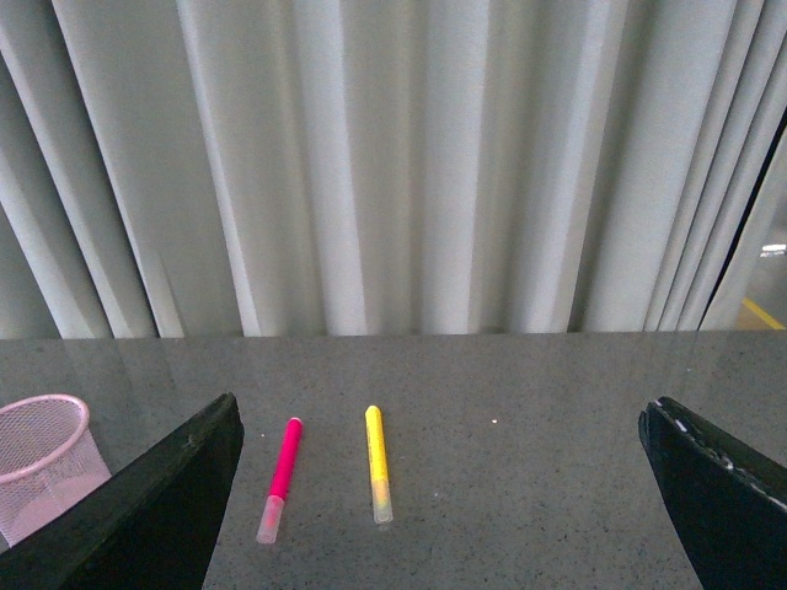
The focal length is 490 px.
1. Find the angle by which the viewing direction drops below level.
27 deg
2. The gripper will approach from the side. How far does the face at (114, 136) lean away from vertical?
9 deg
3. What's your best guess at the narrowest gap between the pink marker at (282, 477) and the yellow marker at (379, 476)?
2.6 inches
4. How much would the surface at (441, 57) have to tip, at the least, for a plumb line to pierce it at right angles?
87 deg
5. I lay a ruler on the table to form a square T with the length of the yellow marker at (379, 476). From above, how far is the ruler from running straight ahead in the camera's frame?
84 deg
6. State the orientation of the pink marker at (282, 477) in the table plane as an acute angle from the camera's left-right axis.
89 deg
